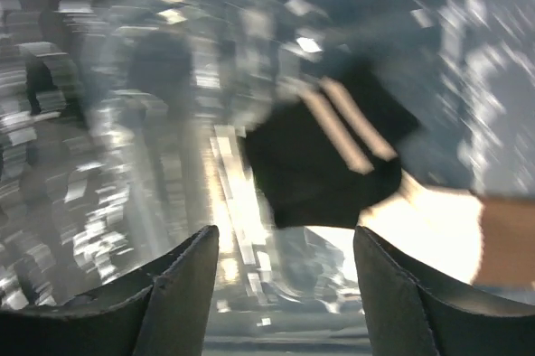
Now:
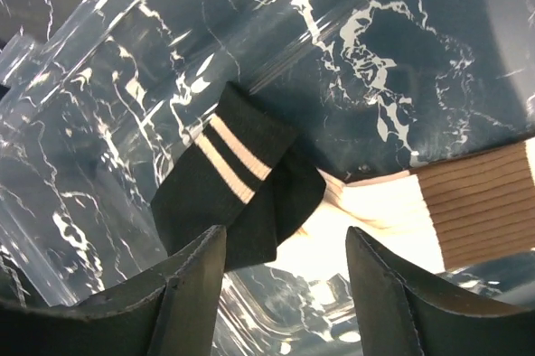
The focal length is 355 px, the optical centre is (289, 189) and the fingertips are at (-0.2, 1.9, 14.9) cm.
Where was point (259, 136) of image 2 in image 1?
[385, 116]
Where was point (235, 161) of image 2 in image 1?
[348, 130]
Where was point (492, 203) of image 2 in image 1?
[525, 243]
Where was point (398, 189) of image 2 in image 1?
[461, 205]
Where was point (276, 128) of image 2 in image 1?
[403, 116]
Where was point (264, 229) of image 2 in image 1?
[359, 198]
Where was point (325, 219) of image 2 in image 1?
[395, 208]
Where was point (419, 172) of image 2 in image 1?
[481, 198]
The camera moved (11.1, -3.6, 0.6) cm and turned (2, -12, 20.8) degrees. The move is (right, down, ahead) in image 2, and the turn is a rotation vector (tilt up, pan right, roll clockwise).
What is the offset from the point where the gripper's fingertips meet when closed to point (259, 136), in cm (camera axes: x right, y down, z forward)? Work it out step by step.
Same point in image 1: (385, 116)
Lens distortion: small
Without the rotation = (385, 116) rotated by (-2, 12, -20.8) degrees = (434, 79)
Parallax in x = 434 − 259 = 175 px
Pixels from centre = 434 − 289 = 145 px
Depth = (focal length × move right − pixels from centre × move ahead) / parallax = (355 × 11.1 − 145 × 0.6) / 175 = (3940.5 − 87) / 175 = 3853.5 / 175 = 22.0 cm
Right of the camera = (x − centre x) × depth / focal length = (259 − 289) × 22.0 / 355 = -1.9 cm
Down from the camera = (y − centre y) × depth / focal length = (136 − 189) × 22.0 / 355 = -3.3 cm
From the fingertips = (right, down, depth) − fingertips = (-1.9, -3.3, 22.0) − (-0.2, 1.9, 14.9) = (-1.7, -5.2, 7.1) cm
Would closing now pinch that exact spot? no
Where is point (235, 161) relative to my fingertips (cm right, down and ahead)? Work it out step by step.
Same point in image 1: (348, 130)
Lens distortion: small
Without the rotation = (348, 130) rotated by (-2, 12, -20.8) degrees = (402, 108)
Parallax in x = 402 − 235 = 167 px
Pixels from centre = 402 − 289 = 113 px
Depth = (focal length × move right − pixels from centre × move ahead) / parallax = (355 × 11.1 − 113 × 0.6) / 167 = (3940.5 − 67.8) / 167 = 3872.7 / 167 = 23.2 cm
Right of the camera = (x − centre x) × depth / focal length = (235 − 289) × 23.2 / 355 = -3.5 cm
Down from the camera = (y − centre y) × depth / focal length = (161 − 189) × 23.2 / 355 = -1.8 cm
From the fingertips = (right, down, depth) − fingertips = (-3.5, -1.8, 23.2) − (-0.2, 1.9, 14.9) = (-3.3, -3.7, 8.3) cm
Would closing now pinch that exact spot? no
